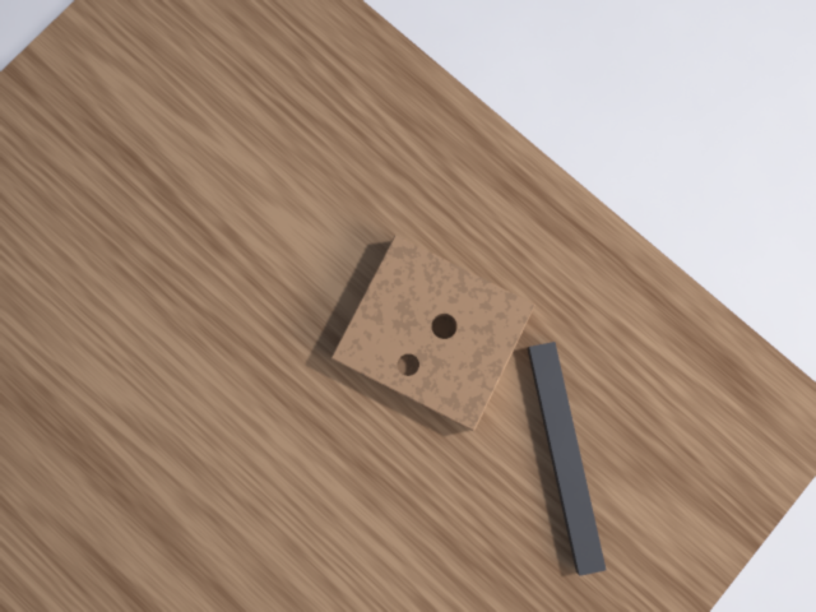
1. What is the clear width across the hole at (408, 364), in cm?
0.9
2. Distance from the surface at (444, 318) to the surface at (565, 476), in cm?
8.3
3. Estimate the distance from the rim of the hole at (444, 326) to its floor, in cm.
1.0
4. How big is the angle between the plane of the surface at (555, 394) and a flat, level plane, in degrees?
0
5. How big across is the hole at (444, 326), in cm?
1.1
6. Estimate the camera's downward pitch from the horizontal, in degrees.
82
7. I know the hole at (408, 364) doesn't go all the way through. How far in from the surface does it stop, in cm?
0.5
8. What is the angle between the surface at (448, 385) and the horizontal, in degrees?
0
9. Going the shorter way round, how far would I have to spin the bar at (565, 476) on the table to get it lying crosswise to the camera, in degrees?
79
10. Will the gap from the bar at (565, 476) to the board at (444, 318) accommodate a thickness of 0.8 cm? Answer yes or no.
no
